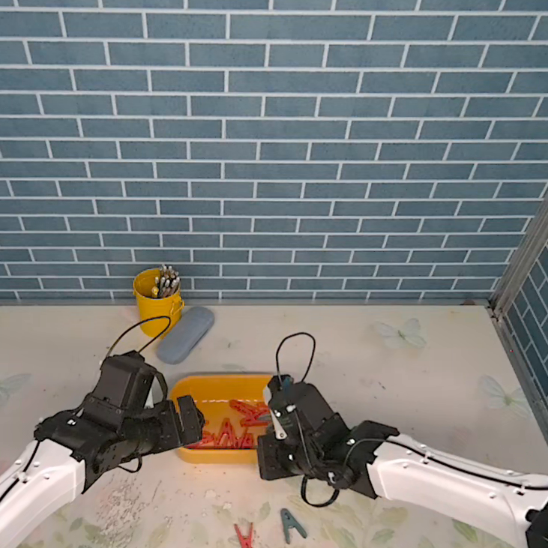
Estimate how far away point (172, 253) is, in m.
1.17
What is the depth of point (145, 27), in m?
0.83
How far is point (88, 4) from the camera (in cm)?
80.7
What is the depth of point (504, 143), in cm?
98.2
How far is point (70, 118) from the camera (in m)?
0.94
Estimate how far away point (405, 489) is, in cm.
58.6
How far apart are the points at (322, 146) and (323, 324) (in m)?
0.39
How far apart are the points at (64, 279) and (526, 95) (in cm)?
93.6
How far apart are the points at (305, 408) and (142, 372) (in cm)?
20.3
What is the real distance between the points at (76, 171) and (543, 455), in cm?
100.3
